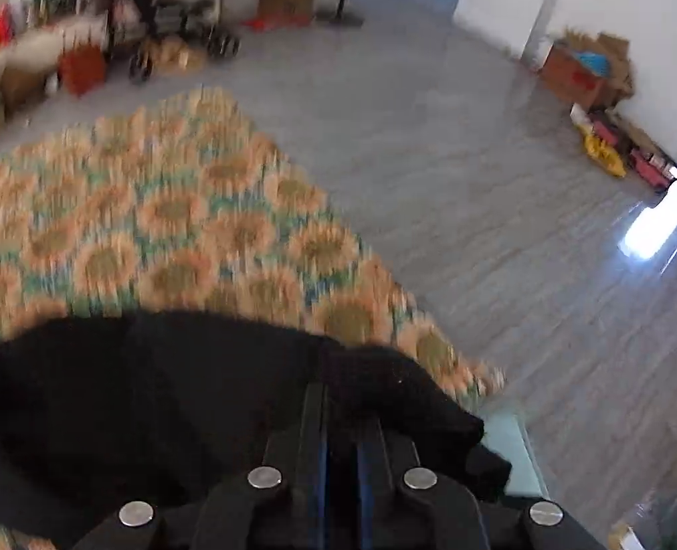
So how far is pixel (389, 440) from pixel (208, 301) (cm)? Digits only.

31

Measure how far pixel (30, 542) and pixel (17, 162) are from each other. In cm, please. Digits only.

54

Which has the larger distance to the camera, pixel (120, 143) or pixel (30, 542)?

pixel (120, 143)

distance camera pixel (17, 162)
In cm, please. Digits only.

48

